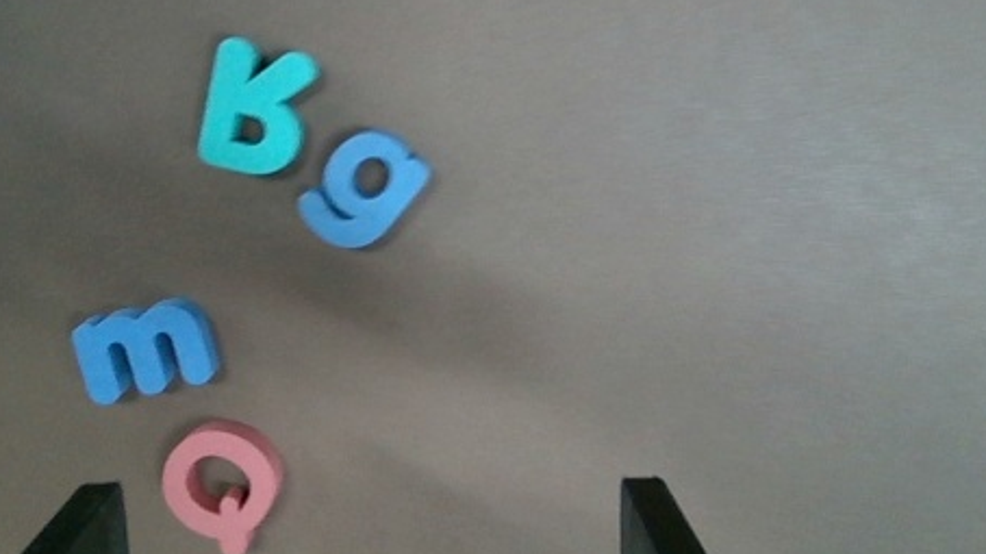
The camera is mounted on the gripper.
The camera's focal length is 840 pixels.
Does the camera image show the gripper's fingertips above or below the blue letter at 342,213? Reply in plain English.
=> The gripper's fingertips appear below the blue letter at 342,213 in the camera image.
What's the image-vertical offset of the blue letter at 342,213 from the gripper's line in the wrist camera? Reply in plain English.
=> Estimate: 0.045 m up.
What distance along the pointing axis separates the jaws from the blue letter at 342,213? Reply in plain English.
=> Close to 0.069 m.
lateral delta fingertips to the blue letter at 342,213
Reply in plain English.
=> For the blue letter at 342,213: 0.012 m to the left.
